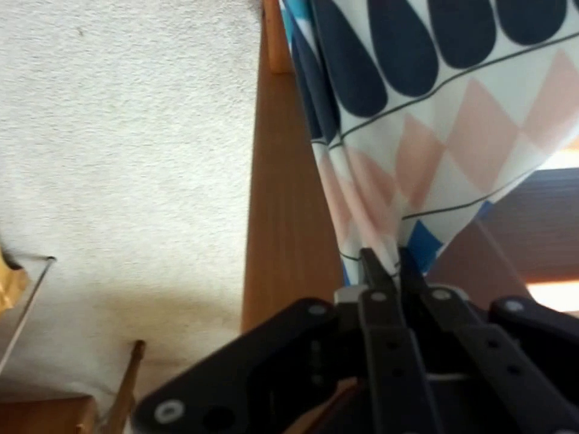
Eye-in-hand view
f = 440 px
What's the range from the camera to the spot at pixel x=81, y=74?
The camera sees the spot at pixel x=81, y=74 at a depth of 900 mm.
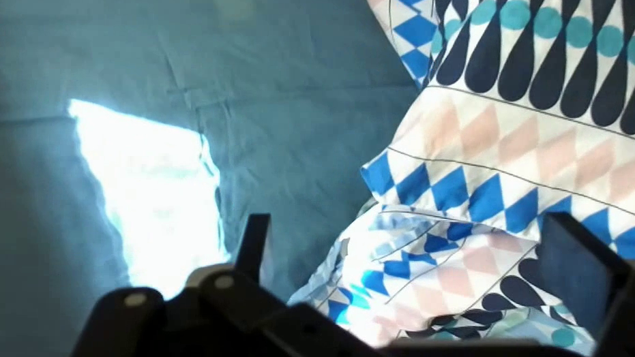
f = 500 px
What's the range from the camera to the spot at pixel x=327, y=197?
The camera sees the spot at pixel x=327, y=197 at a depth of 510 mm.
